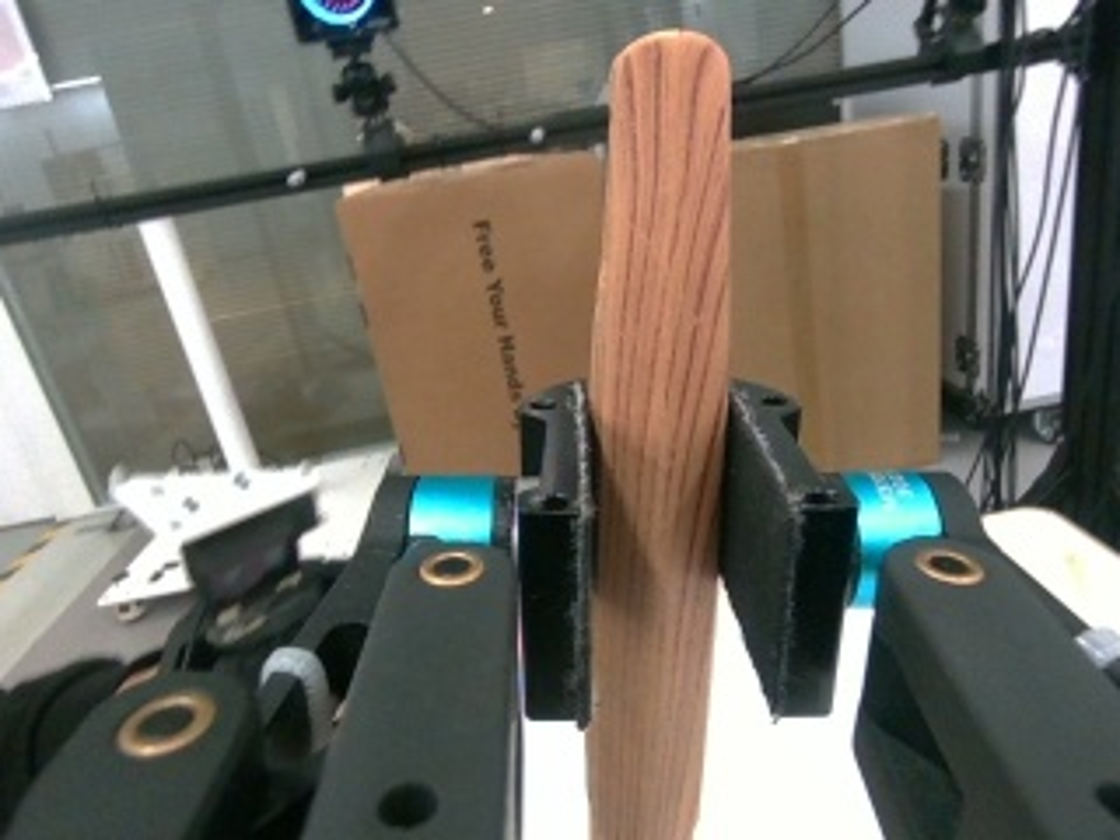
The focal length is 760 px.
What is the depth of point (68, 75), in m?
2.251
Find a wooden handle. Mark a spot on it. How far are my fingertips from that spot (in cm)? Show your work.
Where the fingertips would meet: at (635, 462), depth ≈ 11.2 cm
Wooden handle: at (659, 372), depth ≈ 9.0 cm
Ahead = object depth - fingertip depth = 9.0 - 11.2 = -2.2 cm
Right of the fingertips ≈ 0.1 cm
Down from the fingertips ≈ -1.2 cm
Total distance = √(ahead² + right² + down²) = √((-2.2)² + 0.1² + (-1.2)²) = 2.5 cm
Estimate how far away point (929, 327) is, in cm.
191.1
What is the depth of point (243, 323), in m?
2.577
